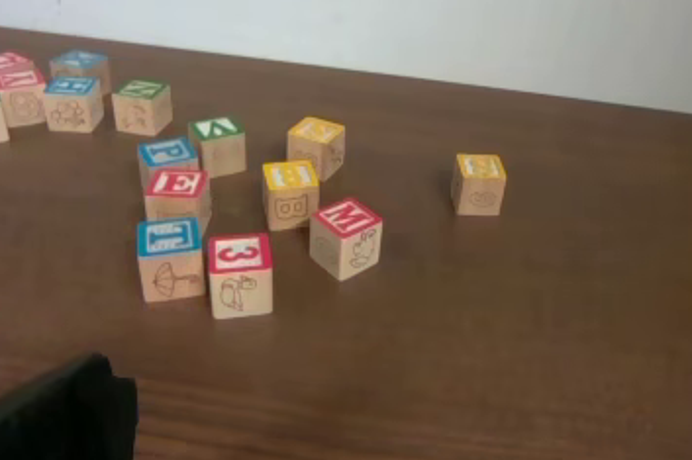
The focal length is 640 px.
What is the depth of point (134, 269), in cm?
34.9
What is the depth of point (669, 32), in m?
0.59
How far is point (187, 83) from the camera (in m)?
0.55
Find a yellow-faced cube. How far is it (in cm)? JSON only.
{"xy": [316, 136], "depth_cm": 43.9}
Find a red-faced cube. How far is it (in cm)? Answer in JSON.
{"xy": [177, 192], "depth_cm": 36.5}
